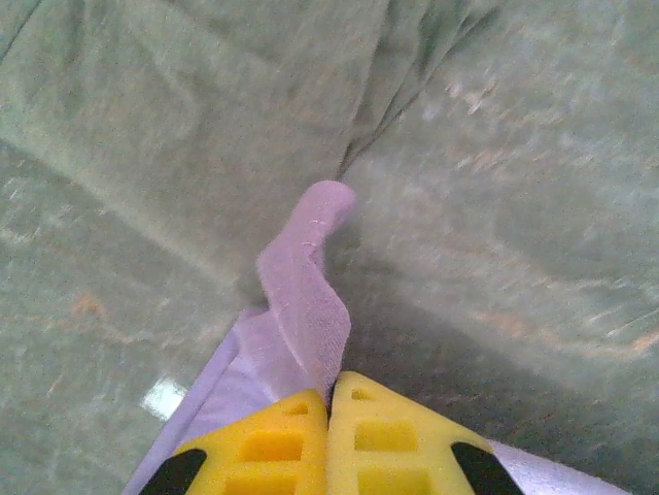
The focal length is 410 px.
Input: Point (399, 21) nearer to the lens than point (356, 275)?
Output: yes
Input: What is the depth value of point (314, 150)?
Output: 17 centimetres from the camera.
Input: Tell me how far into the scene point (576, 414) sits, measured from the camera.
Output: Roughly 23 centimetres.
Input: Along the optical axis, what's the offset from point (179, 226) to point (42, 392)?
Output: by 5 centimetres
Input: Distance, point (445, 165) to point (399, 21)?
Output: Just about 8 centimetres.
